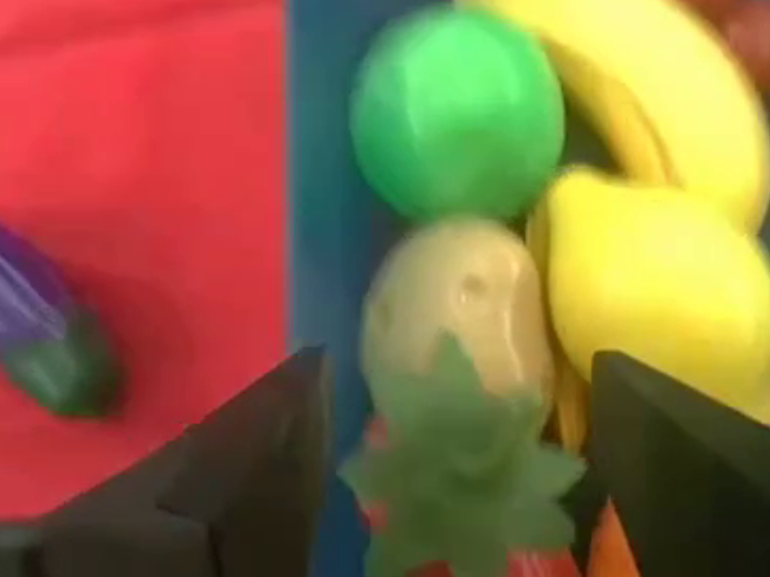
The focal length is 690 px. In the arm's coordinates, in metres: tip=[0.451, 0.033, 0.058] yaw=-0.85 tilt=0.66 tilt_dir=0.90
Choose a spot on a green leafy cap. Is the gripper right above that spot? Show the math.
Green leafy cap: pixel (466, 533)
Where the gripper would land: (470, 396)
Error right in the picture ≈ -0.001 m
Error up in the picture ≈ -0.021 m
Picture right, in the arm's axes = (cos(yaw), sin(yaw)) = (cos(-0.85), sin(-0.85)) = (0.660, -0.751)
Picture up, in the arm's axes = (-sin(yaw), cos(yaw)) = (0.751, 0.660)
Move = error right × picture right + error up × picture up = -0.001 × (0.660, -0.751) + (-0.021) × (0.751, 0.660) = (-0.016, -0.013) m
New position = tip + move = (0.451, 0.033) + (-0.016, -0.013) = (0.435, 0.020) m
Distance to move = √((-0.016)² + (-0.013)²) = 0.021 m
Lined up (within 0.02 m)? 0.021 ≥ 0.02, so no
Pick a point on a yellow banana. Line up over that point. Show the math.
Yellow banana: pixel (658, 69)
Where the gripper would land: (470, 396)
Error right in the picture ≈ 0.043 m
Error up in the picture ≈ 0.074 m
Picture right, in the arm's axes = (cos(yaw), sin(yaw)) = (cos(-0.85), sin(-0.85)) = (0.660, -0.751)
Picture up, in the arm's axes = (-sin(yaw), cos(yaw)) = (0.751, 0.660)
Move = error right × picture right + error up × picture up = 0.043 × (0.660, -0.751) + 0.074 × (0.751, 0.660) = (0.084, 0.017) m
New position = tip + move = (0.451, 0.033) + (0.084, 0.017) = (0.535, 0.050) m
Distance to move = √(0.084² + 0.017²) = 0.086 m
Lined up before moving (within 0.02 m)? 0.086 ≥ 0.02, so no
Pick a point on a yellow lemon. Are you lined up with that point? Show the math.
Yellow lemon: pixel (658, 279)
Where the gripper would land: (470, 396)
Error right in the picture ≈ 0.035 m
Error up in the picture ≈ 0.024 m
Picture right, in the arm's axes = (cos(yaw), sin(yaw)) = (cos(-0.85), sin(-0.85)) = (0.660, -0.751)
Picture up, in the arm's axes = (-sin(yaw), cos(yaw)) = (0.751, 0.660)
Move = error right × picture right + error up × picture up = 0.035 × (0.660, -0.751) + 0.024 × (0.751, 0.660) = (0.041, -0.010) m
New position = tip + move = (0.451, 0.033) + (0.041, -0.010) = (0.492, 0.023) m
Distance to move = √(0.041² + (-0.010)²) = 0.042 m
Lined up (within 0.02 m)? 0.042 ≥ 0.02, so no
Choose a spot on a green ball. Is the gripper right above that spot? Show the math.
Green ball: pixel (456, 113)
Where the gripper would land: (470, 396)
Error right in the picture ≈ -0.002 m
Error up in the picture ≈ 0.059 m
Picture right, in the arm's axes = (cos(yaw), sin(yaw)) = (cos(-0.85), sin(-0.85)) = (0.660, -0.751)
Picture up, in the arm's axes = (-sin(yaw), cos(yaw)) = (0.751, 0.660)
Move = error right × picture right + error up × picture up = -0.002 × (0.660, -0.751) + 0.059 × (0.751, 0.660) = (0.043, 0.040) m
New position = tip + move = (0.451, 0.033) + (0.043, 0.040) = (0.494, 0.073) m
Distance to move = √(0.043² + 0.040²) = 0.059 m
Lined up (within 0.02 m)? 0.059 ≥ 0.02, so no
